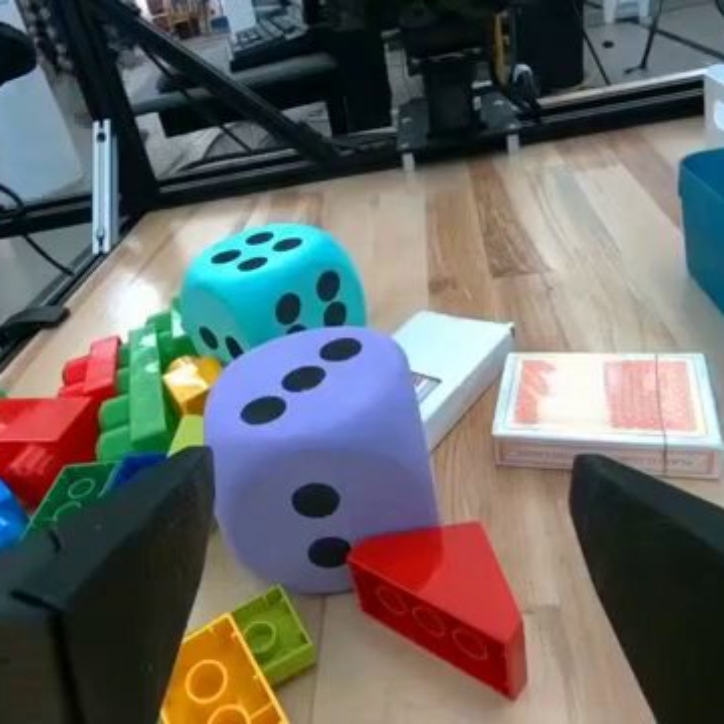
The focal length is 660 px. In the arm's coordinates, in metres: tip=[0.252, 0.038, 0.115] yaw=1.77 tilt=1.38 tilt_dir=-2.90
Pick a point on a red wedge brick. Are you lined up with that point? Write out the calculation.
Red wedge brick: at (437, 590)
Going straight down, the gripper lands: below the image
Offset right in the image ≈ 0.002 m
Offset up in the image ≈ 0.060 m
Image right, in the arm's axes = (cos(yaw), sin(yaw)) = (cos(1.77), sin(1.77)) = (-0.198, 0.980)
Image up, in the arm's axes = (-sin(yaw), cos(yaw)) = (-0.980, -0.198)
Move = offset right × image right + offset up × image up = 0.002 × (-0.198, 0.980) + 0.060 × (-0.980, -0.198) = (-0.059, -0.010) m
Target = tip + move = (0.252, 0.038) + (-0.059, -0.010) = (0.193, 0.028) m
Distance to move = √((-0.059)² + (-0.010)²) = 0.060 m
Lined up (within 0.02 m)? 0.060 ≥ 0.02, so no
